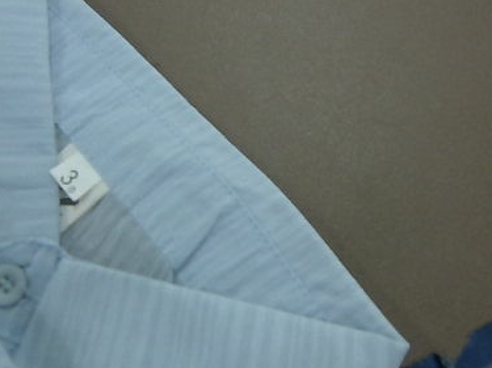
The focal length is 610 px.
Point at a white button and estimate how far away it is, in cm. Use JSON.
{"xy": [4, 279], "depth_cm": 18.6}
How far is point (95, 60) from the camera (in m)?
0.234
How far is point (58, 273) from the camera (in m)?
0.186
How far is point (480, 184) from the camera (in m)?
0.202
